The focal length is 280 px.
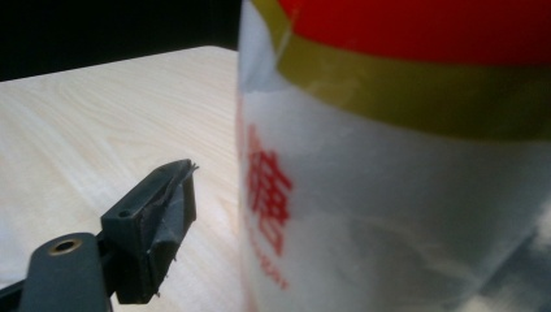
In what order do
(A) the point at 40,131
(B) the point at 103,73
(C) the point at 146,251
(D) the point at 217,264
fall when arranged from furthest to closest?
(B) the point at 103,73, (A) the point at 40,131, (D) the point at 217,264, (C) the point at 146,251

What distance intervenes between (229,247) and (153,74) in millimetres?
376

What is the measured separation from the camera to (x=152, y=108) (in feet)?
1.161

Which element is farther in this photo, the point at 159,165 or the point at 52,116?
the point at 52,116

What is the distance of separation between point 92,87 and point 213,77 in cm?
17.6

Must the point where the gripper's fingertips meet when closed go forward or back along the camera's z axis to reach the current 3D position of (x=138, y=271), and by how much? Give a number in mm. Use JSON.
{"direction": "back", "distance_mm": 50}

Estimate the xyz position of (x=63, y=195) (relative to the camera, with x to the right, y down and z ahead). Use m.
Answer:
(-0.169, 0.031, 0.224)

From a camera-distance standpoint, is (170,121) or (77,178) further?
(170,121)

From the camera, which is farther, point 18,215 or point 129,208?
point 18,215

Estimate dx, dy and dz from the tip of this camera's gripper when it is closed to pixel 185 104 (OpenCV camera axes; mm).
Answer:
(-124, -76, 252)

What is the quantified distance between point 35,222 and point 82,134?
0.430 feet

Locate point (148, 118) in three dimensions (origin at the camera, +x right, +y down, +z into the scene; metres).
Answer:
(-0.149, -0.045, 0.333)

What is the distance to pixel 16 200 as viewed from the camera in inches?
8.68

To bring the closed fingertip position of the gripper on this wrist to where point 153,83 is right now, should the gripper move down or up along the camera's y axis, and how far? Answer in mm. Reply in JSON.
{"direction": "up", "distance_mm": 118}

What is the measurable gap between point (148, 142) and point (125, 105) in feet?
0.350

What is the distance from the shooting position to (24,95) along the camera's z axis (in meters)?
0.387

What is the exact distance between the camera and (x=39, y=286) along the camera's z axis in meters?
0.049

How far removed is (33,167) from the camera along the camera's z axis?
25.7cm

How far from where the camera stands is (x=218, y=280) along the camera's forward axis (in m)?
0.161

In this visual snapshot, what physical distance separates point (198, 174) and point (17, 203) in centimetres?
13.8

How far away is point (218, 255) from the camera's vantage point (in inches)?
6.89

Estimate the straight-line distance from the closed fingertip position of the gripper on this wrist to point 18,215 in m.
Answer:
0.222

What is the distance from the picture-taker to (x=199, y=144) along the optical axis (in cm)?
28.6

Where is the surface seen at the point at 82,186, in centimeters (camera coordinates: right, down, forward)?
(-15.9, 2.5, 23.3)

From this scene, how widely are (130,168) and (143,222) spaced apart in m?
0.214

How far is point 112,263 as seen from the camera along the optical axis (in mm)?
61

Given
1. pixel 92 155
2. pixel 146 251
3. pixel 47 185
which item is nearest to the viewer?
pixel 146 251
